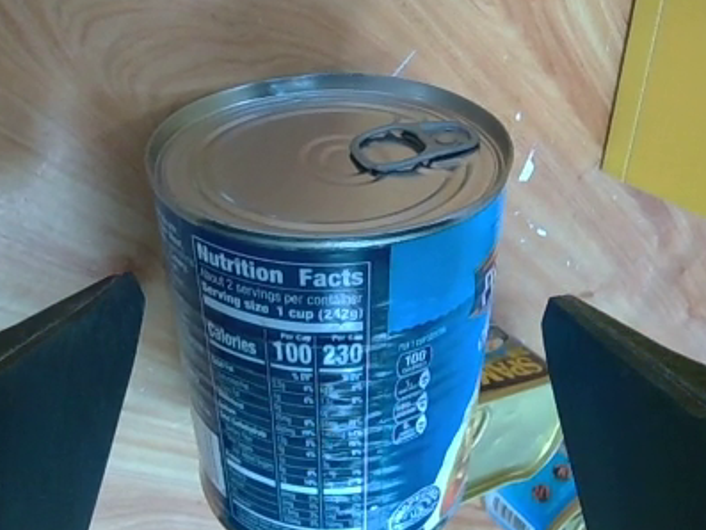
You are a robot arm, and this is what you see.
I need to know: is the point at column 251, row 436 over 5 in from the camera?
yes
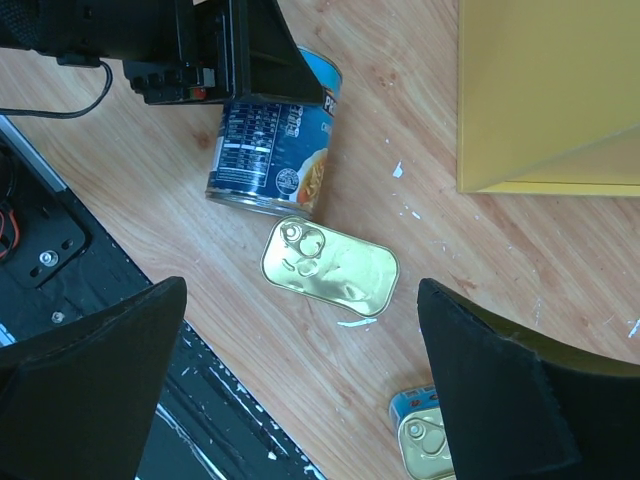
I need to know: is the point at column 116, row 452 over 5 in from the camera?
no
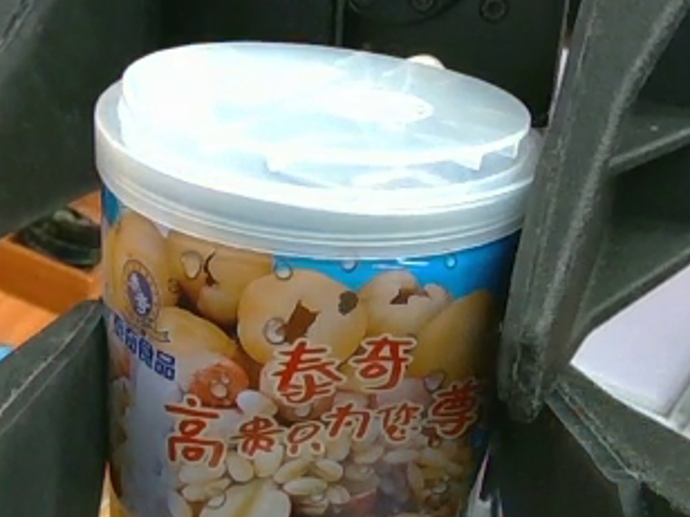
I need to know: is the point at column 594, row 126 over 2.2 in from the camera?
yes
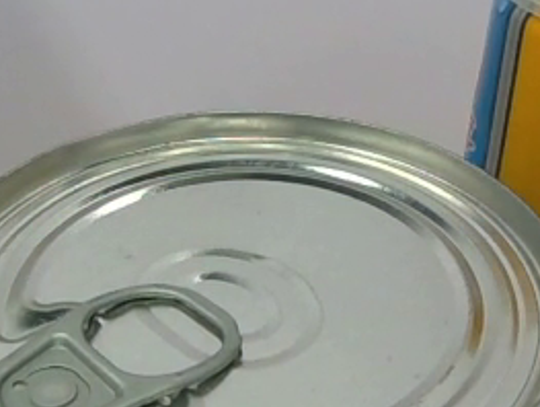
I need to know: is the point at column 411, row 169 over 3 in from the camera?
yes
